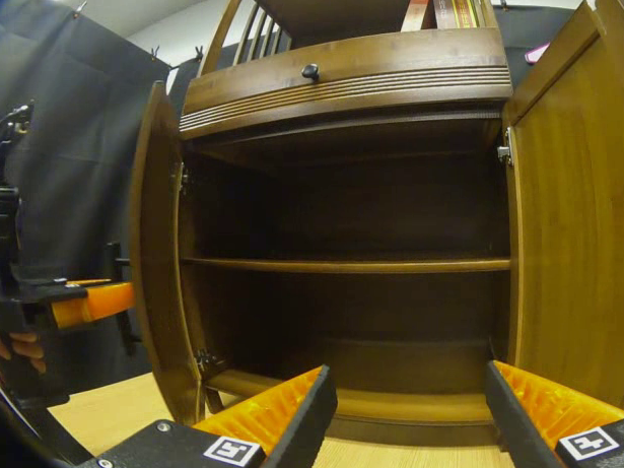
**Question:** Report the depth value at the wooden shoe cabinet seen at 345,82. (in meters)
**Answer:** 0.450 m

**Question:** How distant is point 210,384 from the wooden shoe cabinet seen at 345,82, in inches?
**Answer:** 27.4 in

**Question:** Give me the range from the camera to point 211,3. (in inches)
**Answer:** 66.3 in

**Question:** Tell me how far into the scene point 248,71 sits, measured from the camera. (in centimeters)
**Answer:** 53.8 cm

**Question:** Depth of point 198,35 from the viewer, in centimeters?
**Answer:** 157.3 cm

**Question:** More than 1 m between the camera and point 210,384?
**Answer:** nope

